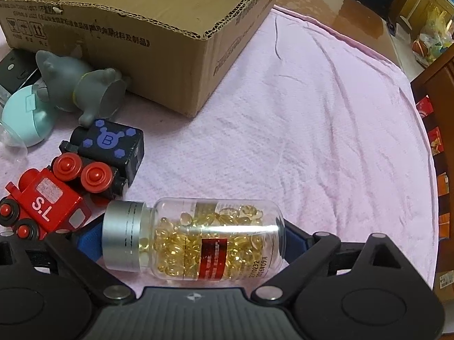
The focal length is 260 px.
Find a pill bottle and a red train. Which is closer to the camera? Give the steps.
Pill bottle: at (180, 238), depth ≈ 10.8 cm
Red train: at (44, 205), depth ≈ 13.0 cm
Compare the depths: 10.8 < 13.0
Answer: pill bottle
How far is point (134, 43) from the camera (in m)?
0.153
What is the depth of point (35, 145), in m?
0.177
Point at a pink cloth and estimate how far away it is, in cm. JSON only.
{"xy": [313, 124], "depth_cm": 21.0}
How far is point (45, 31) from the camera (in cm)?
17.8
